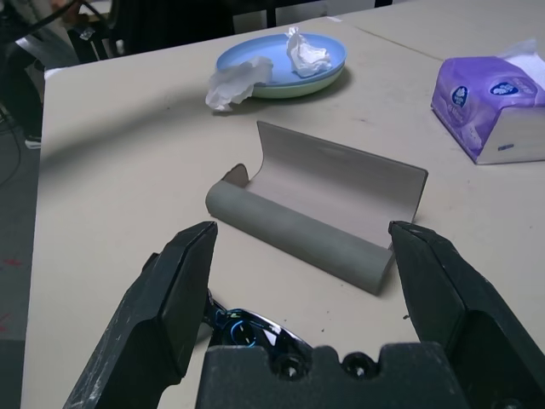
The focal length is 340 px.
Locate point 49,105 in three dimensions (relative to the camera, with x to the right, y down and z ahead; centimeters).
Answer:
(-31.2, -14.1, 47.0)

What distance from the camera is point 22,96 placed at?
1499 millimetres

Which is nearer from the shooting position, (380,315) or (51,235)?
(380,315)

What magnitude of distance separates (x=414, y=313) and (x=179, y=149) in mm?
319

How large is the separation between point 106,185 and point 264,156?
15.7 centimetres

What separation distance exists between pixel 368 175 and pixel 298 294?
0.366ft

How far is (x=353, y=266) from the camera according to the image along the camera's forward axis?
21.6 cm

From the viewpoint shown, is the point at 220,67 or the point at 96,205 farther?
the point at 220,67

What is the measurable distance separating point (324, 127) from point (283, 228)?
0.632 feet

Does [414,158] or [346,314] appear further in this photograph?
[414,158]

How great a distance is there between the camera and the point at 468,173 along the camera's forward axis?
1.038 feet

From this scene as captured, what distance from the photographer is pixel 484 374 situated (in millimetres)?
74

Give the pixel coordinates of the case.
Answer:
(315, 214)

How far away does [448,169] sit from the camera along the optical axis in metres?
0.322

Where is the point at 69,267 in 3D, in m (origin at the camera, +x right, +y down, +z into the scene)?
(-0.151, 0.048, 0.252)

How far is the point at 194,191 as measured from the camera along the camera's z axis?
12.39 inches

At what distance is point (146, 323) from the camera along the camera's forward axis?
0.076 meters

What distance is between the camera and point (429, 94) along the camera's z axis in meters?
0.445
